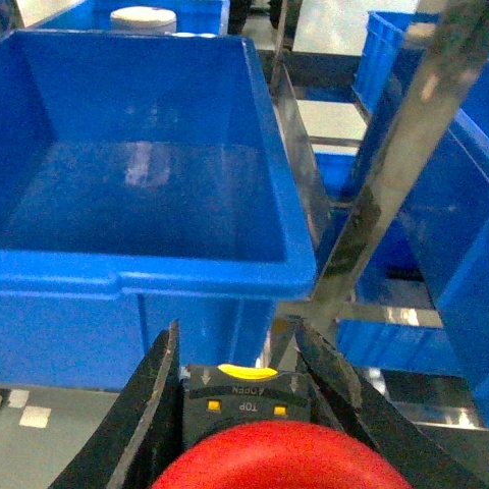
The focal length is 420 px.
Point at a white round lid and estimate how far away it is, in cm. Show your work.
Pixel: (144, 16)
Endpoints: (111, 20), (176, 20)
Apparent size = 176 - 111 = 65 px
True size ≈ 14.1 cm
Distance = focal length × true size / apparent size = 420 × 14.1 / 65 = 91.1 cm
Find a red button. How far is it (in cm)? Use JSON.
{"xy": [286, 459], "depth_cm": 5.7}
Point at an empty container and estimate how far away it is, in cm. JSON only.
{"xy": [99, 276], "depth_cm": 23.5}
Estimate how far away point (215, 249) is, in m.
0.52
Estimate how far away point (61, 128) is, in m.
0.69
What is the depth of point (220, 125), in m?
0.67
